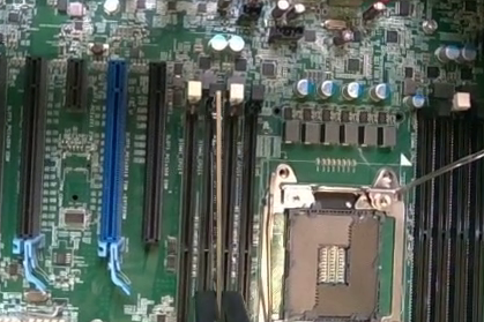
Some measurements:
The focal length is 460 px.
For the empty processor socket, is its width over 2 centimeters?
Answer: Yes
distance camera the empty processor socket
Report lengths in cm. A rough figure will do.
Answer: Around 24 centimeters
